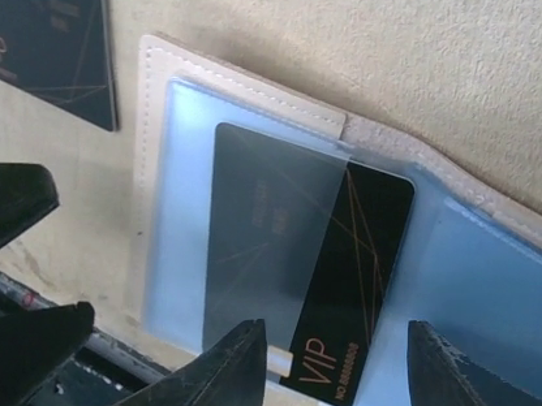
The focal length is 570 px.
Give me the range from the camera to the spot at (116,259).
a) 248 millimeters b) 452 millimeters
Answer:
a
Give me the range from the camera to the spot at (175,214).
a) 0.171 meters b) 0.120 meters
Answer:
a
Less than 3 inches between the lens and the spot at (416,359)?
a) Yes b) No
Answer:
b
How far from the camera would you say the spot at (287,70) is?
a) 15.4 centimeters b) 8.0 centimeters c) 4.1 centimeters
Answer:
a
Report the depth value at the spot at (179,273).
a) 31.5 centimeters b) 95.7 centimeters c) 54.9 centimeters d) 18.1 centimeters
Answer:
d
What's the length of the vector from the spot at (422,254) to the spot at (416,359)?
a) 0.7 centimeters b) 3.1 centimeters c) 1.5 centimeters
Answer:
b
